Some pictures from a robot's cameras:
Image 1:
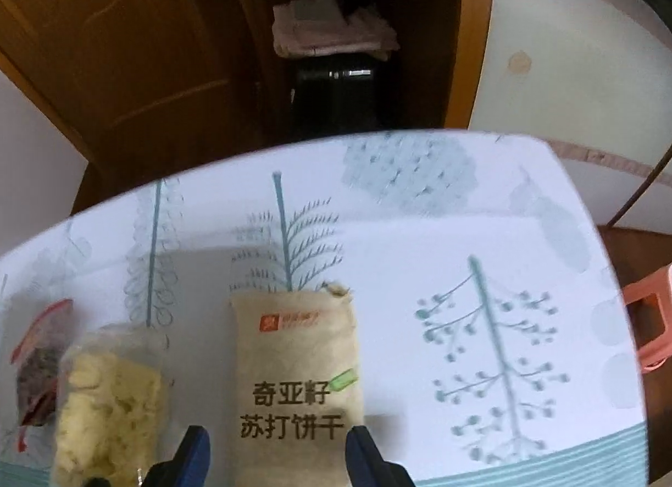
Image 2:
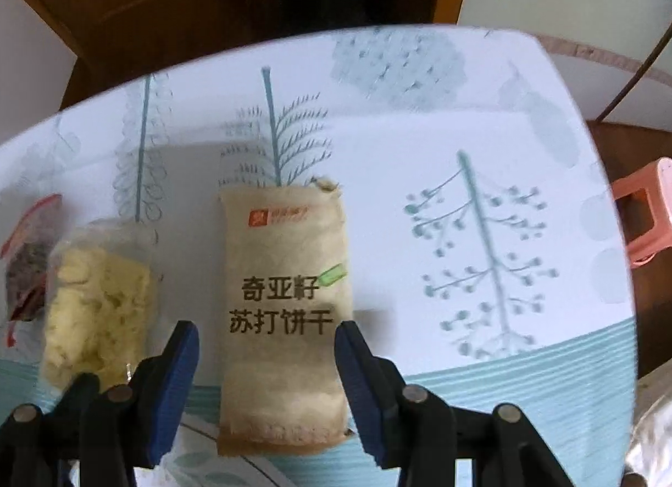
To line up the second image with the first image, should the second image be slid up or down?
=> down
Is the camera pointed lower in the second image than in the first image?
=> yes
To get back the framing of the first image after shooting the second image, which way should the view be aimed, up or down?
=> up
